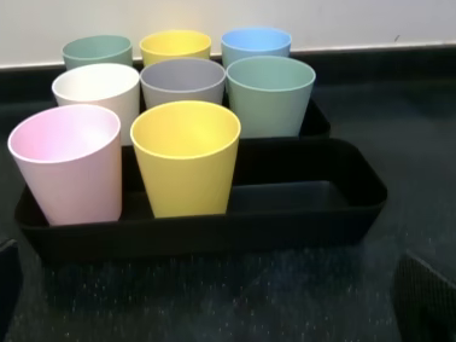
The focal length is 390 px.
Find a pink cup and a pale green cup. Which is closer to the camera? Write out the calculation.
Pink cup: at (64, 145), depth ≈ 30.2 cm
Pale green cup: at (270, 80), depth ≈ 37.1 cm
Comparison: 30.2 < 37.1
Closer: pink cup
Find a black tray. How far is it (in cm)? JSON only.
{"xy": [308, 198], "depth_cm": 33.2}
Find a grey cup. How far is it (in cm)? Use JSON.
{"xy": [179, 79], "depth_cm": 37.8}
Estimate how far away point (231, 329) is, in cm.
23.8
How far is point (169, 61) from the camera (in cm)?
37.1
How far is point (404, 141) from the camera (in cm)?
40.0
